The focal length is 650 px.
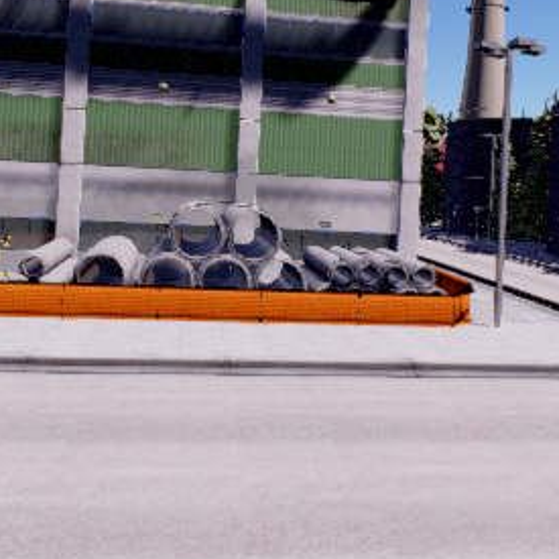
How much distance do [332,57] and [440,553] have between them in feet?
81.1

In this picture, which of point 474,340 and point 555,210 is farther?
point 555,210

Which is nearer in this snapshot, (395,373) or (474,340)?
(395,373)

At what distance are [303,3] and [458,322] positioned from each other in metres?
16.5

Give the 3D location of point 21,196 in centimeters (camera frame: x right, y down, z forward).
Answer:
(-1167, -390, 2897)

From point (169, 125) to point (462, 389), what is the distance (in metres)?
18.5

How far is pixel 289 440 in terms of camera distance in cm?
1335

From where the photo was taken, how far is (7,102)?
92.4ft

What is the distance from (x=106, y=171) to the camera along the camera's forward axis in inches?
1154

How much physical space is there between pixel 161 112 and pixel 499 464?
864 inches

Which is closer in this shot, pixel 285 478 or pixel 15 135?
pixel 285 478

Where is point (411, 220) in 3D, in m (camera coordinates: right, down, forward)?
(6.38, -3.05, 31.60)

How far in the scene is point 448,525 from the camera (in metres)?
10.6

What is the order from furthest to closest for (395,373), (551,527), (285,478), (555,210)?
(555,210) → (395,373) → (285,478) → (551,527)

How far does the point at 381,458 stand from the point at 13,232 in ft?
73.1

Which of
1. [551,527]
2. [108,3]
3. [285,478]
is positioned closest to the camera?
[551,527]

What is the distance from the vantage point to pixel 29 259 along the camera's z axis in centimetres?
2463

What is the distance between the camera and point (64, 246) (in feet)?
90.3

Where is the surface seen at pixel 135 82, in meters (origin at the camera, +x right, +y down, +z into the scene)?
(-6.70, -9.18, 28.82)

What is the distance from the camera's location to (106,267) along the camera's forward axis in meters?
30.0

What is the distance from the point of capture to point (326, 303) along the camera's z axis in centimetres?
2217

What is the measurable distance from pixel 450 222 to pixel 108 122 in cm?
4948

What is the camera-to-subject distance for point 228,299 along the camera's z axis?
71.1 feet
